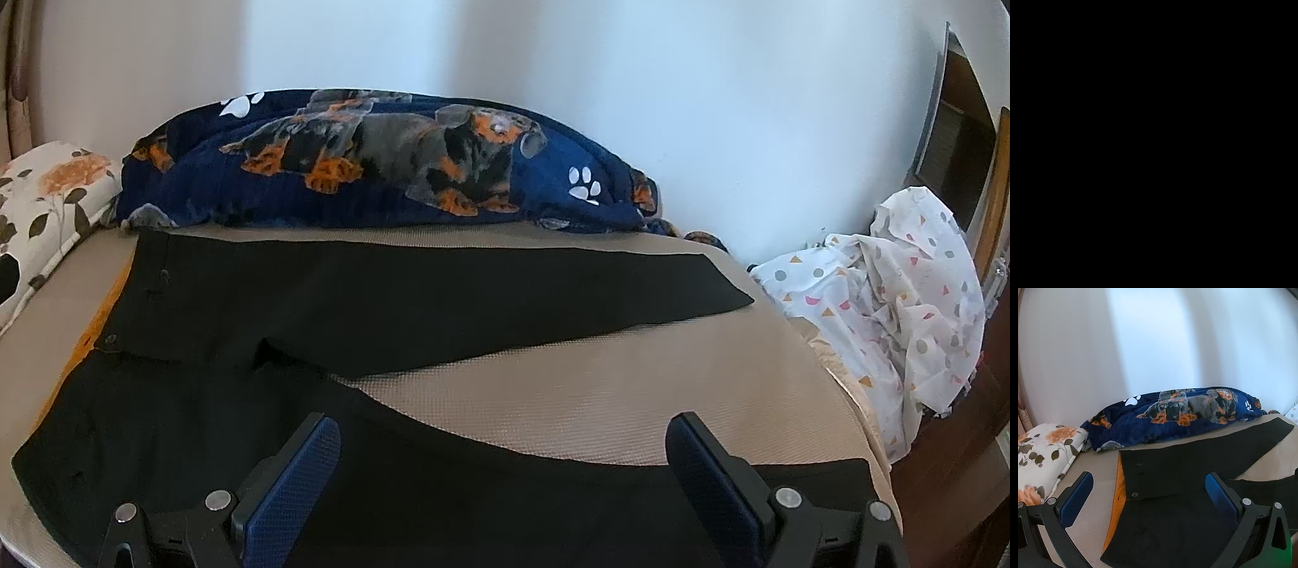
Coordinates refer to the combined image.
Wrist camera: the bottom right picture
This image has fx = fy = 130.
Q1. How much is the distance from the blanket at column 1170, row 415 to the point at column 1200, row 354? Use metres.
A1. ~0.347 metres

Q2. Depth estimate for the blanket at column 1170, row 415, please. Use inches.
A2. ~20.1 inches

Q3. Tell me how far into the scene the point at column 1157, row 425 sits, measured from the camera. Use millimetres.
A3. ~503 millimetres

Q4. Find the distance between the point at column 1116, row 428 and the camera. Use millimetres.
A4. ~511 millimetres

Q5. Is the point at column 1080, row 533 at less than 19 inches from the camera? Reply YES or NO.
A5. YES

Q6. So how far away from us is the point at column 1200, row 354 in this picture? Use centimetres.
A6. ~54.3 centimetres

